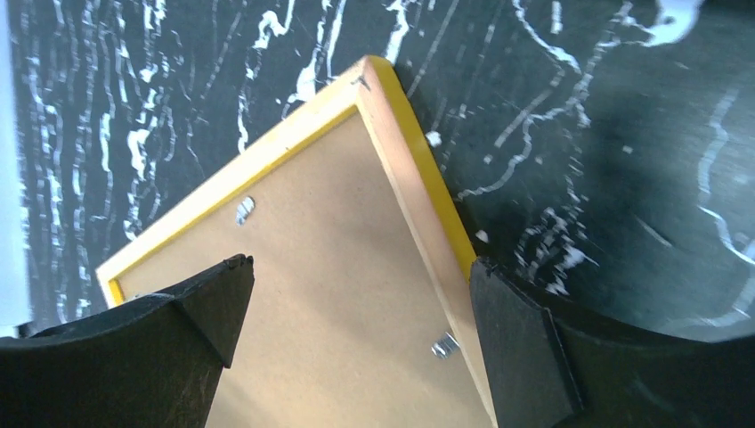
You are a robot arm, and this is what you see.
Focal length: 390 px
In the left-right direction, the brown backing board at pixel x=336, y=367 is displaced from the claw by 16 mm to the left.
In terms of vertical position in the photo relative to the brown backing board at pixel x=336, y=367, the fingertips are further up.
